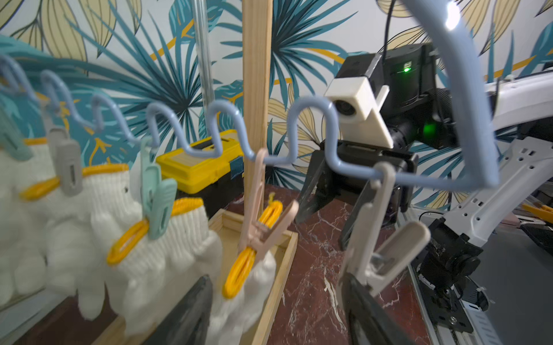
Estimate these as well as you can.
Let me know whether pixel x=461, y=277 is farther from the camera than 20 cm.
yes
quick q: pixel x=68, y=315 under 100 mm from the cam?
no
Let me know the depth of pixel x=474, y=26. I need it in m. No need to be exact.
Looks like 0.49 m.
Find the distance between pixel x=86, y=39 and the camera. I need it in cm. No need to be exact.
Close to 40 cm.
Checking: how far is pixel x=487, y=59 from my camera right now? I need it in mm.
About 504 mm.
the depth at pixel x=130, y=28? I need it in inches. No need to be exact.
Depth: 19 in.
